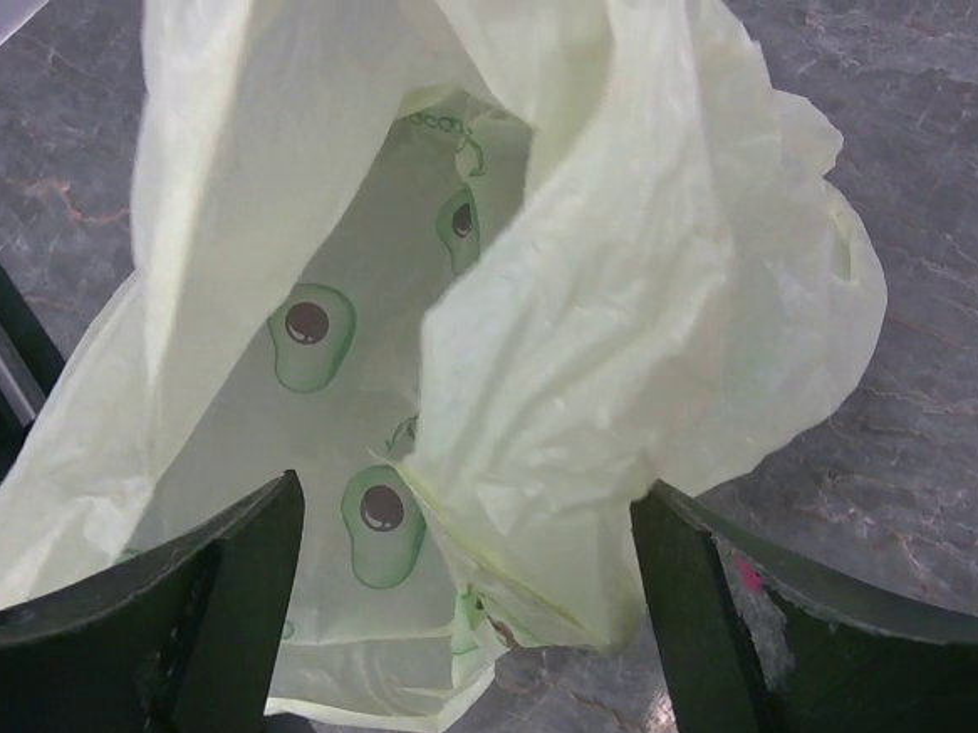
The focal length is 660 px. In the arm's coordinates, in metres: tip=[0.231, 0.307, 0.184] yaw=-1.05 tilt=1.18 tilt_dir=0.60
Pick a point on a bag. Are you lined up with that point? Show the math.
Bag: pixel (613, 321)
Spot straight below the gripper: (466, 495)
Error right in the picture ≈ 0.034 m
Error up in the picture ≈ 0.019 m
Picture right, in the arm's axes = (cos(yaw), sin(yaw)) = (cos(-1.05), sin(-1.05)) = (0.498, -0.867)
Picture up, in the arm's axes = (-sin(yaw), cos(yaw)) = (0.867, 0.498)
Move = error right × picture right + error up × picture up = 0.034 × (0.498, -0.867) + 0.019 × (0.867, 0.498) = (0.033, -0.020) m
Goal = tip + move = (0.231, 0.307) + (0.033, -0.020) = (0.264, 0.287) m
Distance to move = √(0.033² + (-0.020)²) = 0.039 m
Lined up (within 0.02 m)? 0.039 ≥ 0.02, so no
